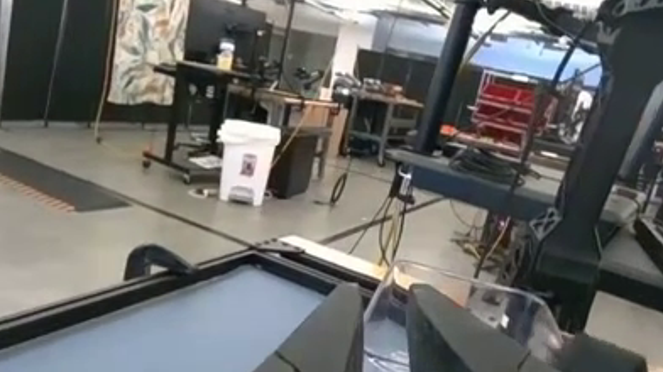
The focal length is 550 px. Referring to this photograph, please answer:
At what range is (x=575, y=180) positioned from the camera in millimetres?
554

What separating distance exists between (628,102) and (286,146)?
4031 millimetres

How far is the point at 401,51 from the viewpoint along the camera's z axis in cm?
561.4

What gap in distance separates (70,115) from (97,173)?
1464 mm

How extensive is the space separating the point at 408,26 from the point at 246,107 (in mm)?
1891

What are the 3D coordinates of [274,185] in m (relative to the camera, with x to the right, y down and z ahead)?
(-0.471, -0.004, 4.571)

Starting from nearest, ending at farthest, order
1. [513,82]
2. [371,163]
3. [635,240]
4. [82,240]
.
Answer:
[635,240] → [82,240] → [513,82] → [371,163]

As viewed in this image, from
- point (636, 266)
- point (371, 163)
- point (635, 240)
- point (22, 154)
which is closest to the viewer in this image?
point (636, 266)

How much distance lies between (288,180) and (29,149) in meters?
2.04

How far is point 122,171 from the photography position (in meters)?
4.20

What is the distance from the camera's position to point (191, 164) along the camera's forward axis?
438.7 cm

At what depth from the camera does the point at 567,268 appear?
578mm

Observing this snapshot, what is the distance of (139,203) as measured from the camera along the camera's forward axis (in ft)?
11.66

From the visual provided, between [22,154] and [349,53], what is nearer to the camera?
[22,154]

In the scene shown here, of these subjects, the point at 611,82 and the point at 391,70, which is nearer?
the point at 611,82

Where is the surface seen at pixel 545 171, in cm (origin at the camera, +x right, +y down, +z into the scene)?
(47.3, -3.1, 120.5)

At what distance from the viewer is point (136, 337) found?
513mm

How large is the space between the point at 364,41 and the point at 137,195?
9.696 ft

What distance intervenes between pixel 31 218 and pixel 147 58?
9.883 ft

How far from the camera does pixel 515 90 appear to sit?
4.59m

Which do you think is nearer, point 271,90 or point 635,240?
point 635,240

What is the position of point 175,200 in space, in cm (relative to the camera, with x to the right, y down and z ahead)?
(-108.3, 10.2, 379.5)

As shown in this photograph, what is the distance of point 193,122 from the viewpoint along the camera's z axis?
16.502 feet
